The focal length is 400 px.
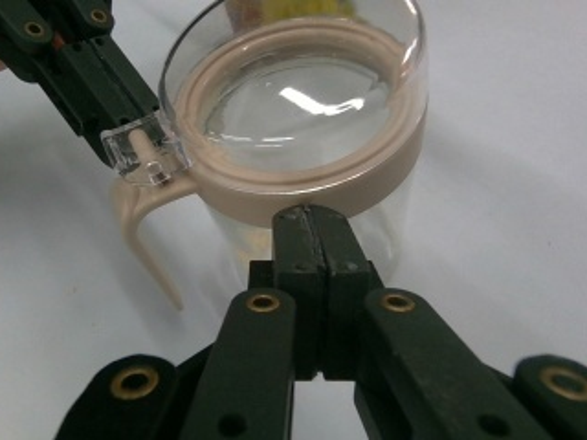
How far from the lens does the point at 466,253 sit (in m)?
0.185

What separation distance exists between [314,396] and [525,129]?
178mm

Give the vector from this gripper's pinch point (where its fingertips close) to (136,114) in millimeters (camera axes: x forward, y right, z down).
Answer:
(12, -53, -40)

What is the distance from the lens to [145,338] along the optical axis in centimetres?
18.3

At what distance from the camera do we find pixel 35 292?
0.674 ft

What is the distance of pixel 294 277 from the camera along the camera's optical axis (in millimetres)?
76

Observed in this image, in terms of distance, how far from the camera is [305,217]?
0.316 ft

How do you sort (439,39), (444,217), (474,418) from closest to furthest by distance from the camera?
(474,418)
(444,217)
(439,39)

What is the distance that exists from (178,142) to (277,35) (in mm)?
46

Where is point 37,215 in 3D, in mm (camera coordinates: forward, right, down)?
(236, -157, -3)

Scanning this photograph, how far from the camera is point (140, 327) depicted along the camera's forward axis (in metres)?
0.186

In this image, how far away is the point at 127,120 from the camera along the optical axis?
0.398ft

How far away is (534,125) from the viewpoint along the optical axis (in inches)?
8.67

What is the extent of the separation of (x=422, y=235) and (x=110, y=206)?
6.87 inches

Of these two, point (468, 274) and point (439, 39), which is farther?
point (439, 39)

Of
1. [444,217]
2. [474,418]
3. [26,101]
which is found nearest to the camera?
[474,418]

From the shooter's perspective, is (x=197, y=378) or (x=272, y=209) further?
(x=272, y=209)

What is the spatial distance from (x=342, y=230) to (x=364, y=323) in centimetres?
2.6

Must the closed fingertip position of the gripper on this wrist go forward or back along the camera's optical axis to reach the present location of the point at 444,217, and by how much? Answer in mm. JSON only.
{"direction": "forward", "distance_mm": 84}

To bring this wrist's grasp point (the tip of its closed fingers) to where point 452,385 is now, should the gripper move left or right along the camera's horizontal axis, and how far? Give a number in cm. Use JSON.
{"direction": "right", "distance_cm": 1.7}

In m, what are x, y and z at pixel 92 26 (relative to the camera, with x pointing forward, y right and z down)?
(0.130, -0.068, -0.065)

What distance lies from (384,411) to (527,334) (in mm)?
126

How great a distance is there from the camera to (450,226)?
0.636ft

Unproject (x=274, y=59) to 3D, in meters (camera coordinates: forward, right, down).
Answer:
(0.125, -0.006, -0.051)

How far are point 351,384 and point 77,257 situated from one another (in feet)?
0.519

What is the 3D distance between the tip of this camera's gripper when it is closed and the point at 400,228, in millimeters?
86

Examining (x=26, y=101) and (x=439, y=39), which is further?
(x=26, y=101)
